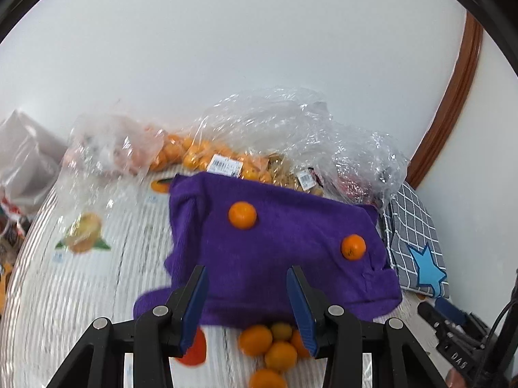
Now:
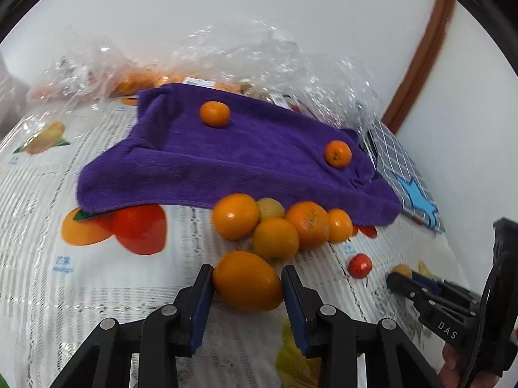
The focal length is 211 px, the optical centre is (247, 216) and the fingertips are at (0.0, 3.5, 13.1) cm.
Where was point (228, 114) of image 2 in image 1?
[254, 217]
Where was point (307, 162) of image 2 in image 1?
[323, 260]
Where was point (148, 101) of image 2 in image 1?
[179, 207]
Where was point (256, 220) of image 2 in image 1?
[270, 342]
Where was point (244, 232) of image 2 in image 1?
[261, 351]
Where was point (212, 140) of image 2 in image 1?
[240, 249]
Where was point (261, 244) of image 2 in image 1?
[271, 363]
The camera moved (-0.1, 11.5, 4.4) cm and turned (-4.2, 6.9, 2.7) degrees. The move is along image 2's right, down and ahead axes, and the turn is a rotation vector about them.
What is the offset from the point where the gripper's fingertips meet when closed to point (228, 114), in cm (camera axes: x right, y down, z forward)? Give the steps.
Same point in image 1: (254, 217)
Lens distortion: too large to triangulate
Depth ≈ 25.0 cm
Right of the camera ≈ -2.6 cm
Down from the camera ≈ -13.4 cm
Offset = (right, down, depth) − fingertips = (-2.6, -13.4, 25.0) − (0.0, 3.5, 13.1) = (-2.6, -16.9, 11.9) cm
Between the fingers? no
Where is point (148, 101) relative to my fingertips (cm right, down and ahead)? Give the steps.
Same point in image 1: (179, 207)
Lens distortion: too large to triangulate
Depth ≈ 20.4 cm
Right of the camera ≈ -11.9 cm
Down from the camera ≈ -13.8 cm
Offset = (right, down, depth) − fingertips = (-11.9, -13.8, 20.4) − (0.0, 3.5, 13.1) = (-11.9, -17.3, 7.3) cm
Between the fingers? no
